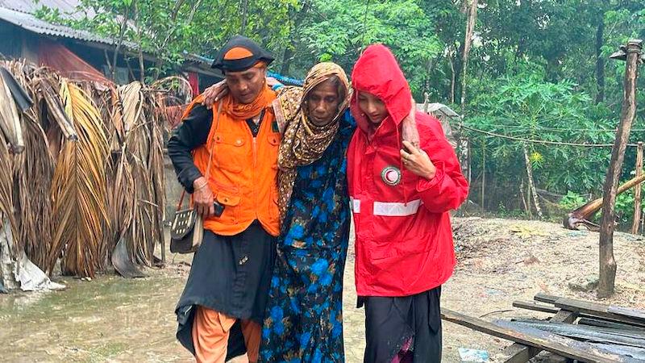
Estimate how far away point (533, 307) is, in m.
4.76
